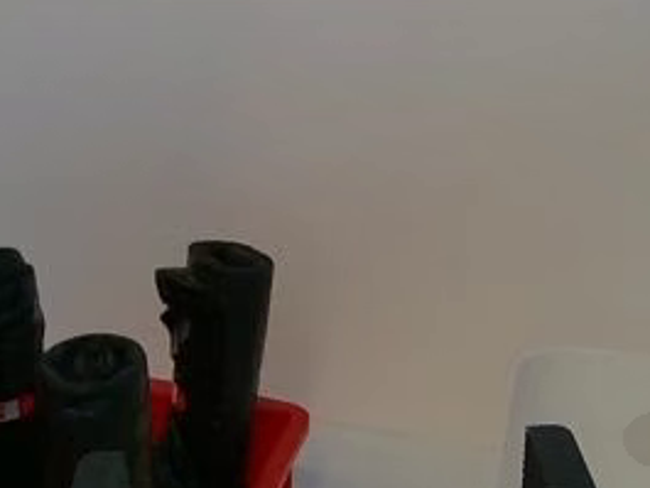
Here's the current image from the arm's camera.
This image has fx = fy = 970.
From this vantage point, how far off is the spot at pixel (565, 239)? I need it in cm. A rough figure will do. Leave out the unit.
54
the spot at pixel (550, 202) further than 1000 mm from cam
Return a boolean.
false
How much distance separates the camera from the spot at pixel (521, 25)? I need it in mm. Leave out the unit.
506
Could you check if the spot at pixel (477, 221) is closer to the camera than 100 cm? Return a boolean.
true
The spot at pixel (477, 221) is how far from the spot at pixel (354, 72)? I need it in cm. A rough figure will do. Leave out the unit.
11
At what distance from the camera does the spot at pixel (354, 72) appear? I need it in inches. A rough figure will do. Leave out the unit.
21
